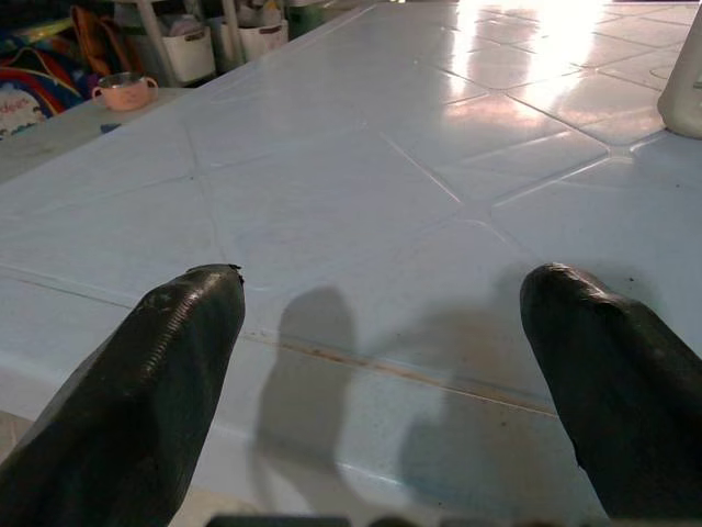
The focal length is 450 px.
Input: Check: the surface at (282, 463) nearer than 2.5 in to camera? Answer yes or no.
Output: No.
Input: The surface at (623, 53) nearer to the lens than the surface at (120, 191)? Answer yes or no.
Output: No.
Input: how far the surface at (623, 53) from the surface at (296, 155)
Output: Around 13.8 in.
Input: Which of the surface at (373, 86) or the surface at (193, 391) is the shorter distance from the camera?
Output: The surface at (193, 391).
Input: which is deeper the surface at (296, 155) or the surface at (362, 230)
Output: The surface at (296, 155).
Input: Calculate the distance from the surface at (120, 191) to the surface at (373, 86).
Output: Around 8.5 in.
